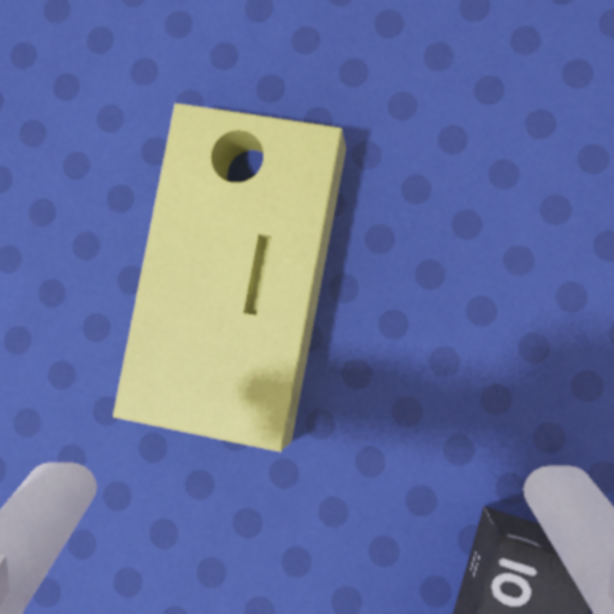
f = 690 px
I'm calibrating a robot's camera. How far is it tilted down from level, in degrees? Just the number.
82
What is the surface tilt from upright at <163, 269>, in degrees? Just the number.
90
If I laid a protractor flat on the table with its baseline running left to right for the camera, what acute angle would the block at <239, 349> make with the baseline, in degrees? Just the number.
79
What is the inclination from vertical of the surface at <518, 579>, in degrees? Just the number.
90
